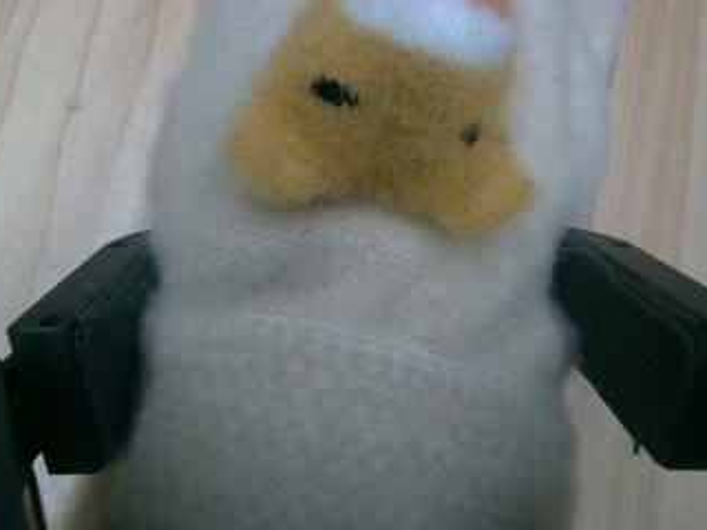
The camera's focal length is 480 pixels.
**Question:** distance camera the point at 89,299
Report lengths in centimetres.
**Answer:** 6.9 centimetres.

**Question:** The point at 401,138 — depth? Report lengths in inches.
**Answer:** 2.9 inches.

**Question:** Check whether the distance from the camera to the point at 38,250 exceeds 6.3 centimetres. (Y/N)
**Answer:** Y.

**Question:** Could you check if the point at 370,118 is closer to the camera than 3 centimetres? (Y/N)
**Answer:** N.

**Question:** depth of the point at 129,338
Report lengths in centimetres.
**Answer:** 7.6 centimetres.

